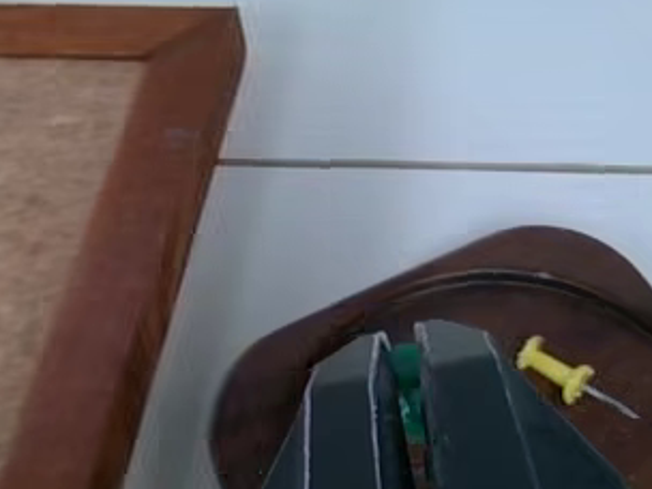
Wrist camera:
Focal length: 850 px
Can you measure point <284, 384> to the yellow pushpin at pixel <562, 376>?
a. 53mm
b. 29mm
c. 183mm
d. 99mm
a

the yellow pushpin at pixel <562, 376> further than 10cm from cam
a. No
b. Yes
b

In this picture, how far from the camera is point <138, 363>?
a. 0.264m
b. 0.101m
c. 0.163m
c

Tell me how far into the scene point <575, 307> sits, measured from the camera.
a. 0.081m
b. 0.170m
b

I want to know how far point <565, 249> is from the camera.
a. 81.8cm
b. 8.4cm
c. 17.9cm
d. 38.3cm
c

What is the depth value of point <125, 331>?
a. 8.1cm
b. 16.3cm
b

